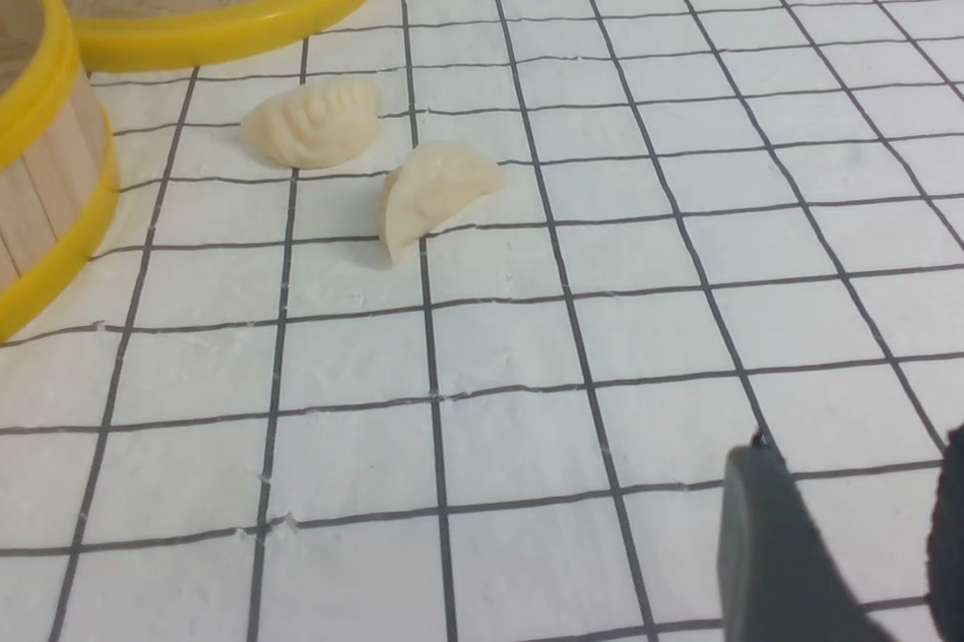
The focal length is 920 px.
(1) Estimate the actual length of the dumpling at column 313, row 125. Use centimeters. Just the number.
Solution: 5.3
(2) Tell me how far into the scene the dumpling at column 313, row 125 sits, measured from the camera. Use centimeters. Just the number.
Solution: 35.7
(3) The dumpling at column 313, row 125 less wide than 6.7cm? Write 1 for yes and 0 for no.
Solution: 1
